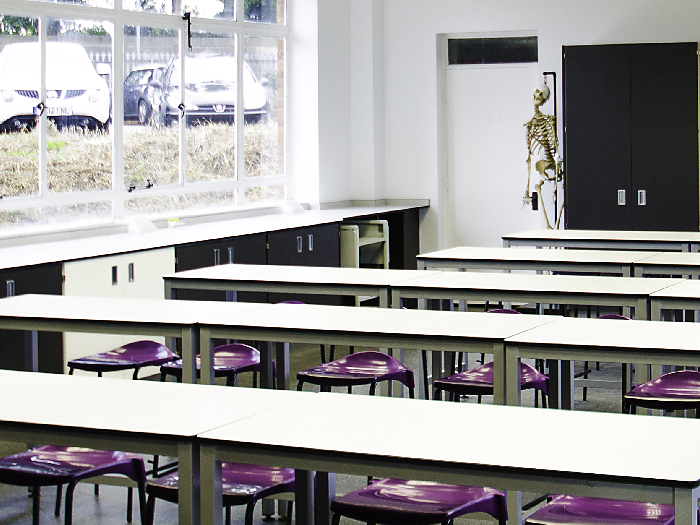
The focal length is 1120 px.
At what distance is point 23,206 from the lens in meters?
7.28

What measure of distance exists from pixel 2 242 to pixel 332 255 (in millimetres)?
2742

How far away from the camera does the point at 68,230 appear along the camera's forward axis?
7516 mm

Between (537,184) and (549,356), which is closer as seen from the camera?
(549,356)

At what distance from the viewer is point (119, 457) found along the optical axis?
11.0 feet

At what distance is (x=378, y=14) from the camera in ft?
33.7

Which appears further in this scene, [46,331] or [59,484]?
[46,331]

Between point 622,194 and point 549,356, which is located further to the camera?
point 622,194

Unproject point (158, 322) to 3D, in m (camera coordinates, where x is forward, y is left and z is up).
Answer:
(4.15, 0.70, -0.22)

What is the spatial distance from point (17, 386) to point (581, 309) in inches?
269

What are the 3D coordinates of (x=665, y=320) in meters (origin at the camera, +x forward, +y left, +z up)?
(5.78, -1.65, -0.30)

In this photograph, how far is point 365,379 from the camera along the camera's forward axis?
4.62m

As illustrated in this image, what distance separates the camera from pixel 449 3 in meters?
10.2

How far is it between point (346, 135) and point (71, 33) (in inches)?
131

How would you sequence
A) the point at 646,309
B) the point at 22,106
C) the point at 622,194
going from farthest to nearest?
the point at 622,194
the point at 22,106
the point at 646,309

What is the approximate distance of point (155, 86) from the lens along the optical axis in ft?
27.6

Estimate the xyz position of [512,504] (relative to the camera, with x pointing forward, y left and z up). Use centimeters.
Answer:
(336, -49, -73)

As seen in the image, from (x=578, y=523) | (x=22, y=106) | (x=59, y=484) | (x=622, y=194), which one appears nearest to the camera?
(x=578, y=523)

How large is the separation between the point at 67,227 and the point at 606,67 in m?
4.54

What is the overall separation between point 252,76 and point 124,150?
1.77 m

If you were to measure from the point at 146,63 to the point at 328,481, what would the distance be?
5888 millimetres

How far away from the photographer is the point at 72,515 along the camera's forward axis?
450 cm

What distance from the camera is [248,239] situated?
777 cm
